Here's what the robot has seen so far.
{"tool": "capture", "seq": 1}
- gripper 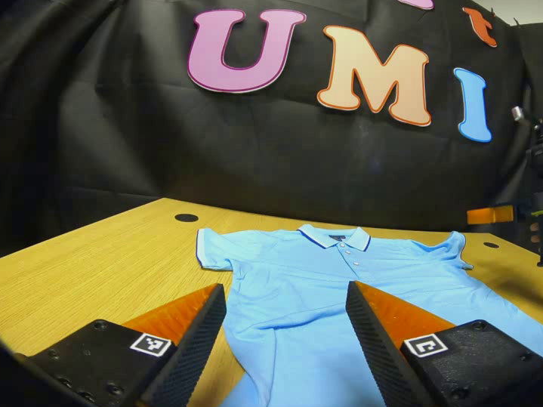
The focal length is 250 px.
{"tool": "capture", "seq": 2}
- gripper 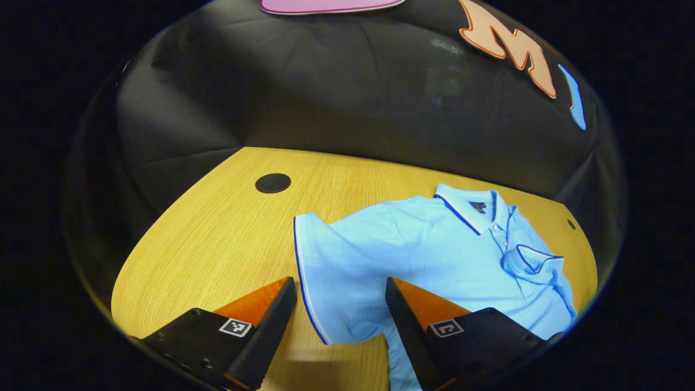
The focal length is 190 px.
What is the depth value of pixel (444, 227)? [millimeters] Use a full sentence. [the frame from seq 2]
Pixel (444, 227) has a depth from the camera of 230 millimeters.
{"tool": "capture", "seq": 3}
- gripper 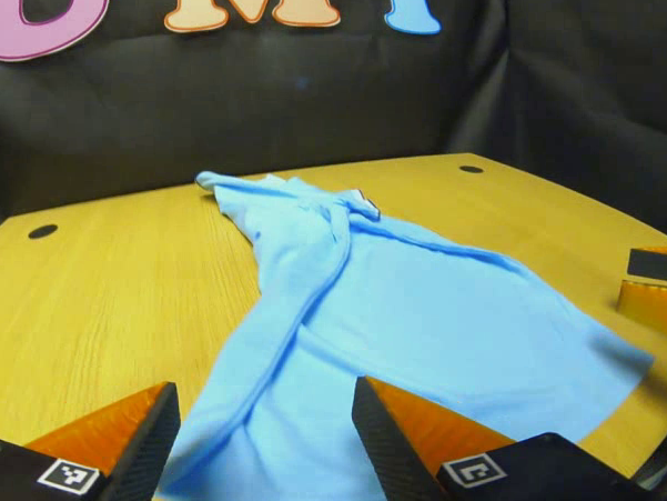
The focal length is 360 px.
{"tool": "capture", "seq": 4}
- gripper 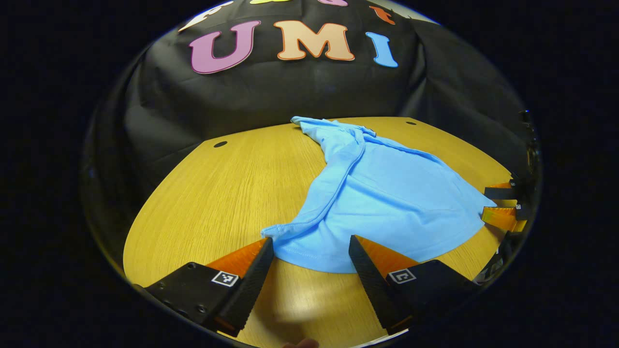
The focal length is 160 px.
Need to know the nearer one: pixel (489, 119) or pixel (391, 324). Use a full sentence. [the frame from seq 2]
Between pixel (489, 119) and pixel (391, 324), the one more in the foreground is pixel (391, 324).
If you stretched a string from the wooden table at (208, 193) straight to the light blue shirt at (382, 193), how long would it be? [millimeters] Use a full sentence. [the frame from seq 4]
distance from the wooden table at (208, 193) to the light blue shirt at (382, 193) is roughly 290 millimeters
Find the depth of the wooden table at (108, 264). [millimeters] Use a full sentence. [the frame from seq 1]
In camera coordinates, the wooden table at (108, 264) has a depth of 257 millimeters.
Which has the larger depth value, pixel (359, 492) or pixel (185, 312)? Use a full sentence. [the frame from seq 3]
Of the two, pixel (359, 492) and pixel (185, 312), the farther is pixel (185, 312).
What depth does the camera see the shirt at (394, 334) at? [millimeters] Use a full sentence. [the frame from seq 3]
The picture puts the shirt at (394, 334) at a depth of 251 millimeters.
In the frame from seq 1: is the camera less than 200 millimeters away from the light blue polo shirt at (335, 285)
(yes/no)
No
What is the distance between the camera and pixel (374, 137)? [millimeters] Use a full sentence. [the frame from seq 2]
Measured from the camera, pixel (374, 137) is 329 millimeters away.
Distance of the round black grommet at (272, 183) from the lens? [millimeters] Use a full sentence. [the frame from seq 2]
The round black grommet at (272, 183) has a depth from the camera of 274 millimeters.
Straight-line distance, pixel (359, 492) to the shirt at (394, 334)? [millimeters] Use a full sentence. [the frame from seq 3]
A string stretched from pixel (359, 492) to the shirt at (394, 334) would measure 133 millimeters.
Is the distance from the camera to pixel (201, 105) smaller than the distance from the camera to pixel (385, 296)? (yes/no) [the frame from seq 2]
No
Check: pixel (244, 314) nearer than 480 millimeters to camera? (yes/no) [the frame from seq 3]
Yes
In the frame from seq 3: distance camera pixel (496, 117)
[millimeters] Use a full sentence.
Pixel (496, 117) lies at roughly 840 millimeters from the camera.
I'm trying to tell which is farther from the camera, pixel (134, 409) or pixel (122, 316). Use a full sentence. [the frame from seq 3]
Out of pixel (134, 409) and pixel (122, 316), the one further from the camera is pixel (122, 316).
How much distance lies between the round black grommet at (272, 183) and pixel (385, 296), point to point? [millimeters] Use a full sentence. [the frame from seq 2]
The straight-line distance between the round black grommet at (272, 183) and pixel (385, 296) is 233 millimeters.
